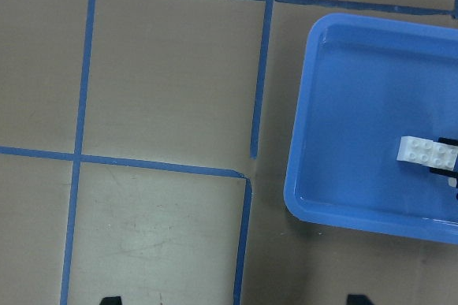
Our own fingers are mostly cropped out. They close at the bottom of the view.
Question: How do I reposition the tool tip sideways and up or down so it's aimed at the tray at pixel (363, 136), in millimeters? Return JSON. Use signs: + is right and up.
Answer: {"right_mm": 197, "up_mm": 65}

Question: Sideways adjustment for the blocks, in millimeters? Return JSON. Positive means right.
Answer: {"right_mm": 268}

Question: The blocks — how far ahead of the fingertips along the approach axis, in millimeters? Return JSON.
Answer: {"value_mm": 312}

Question: Given the gripper's current pointing direction, how far ahead of the fingertips is the tray, in millimeters? Return JSON.
Answer: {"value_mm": 337}

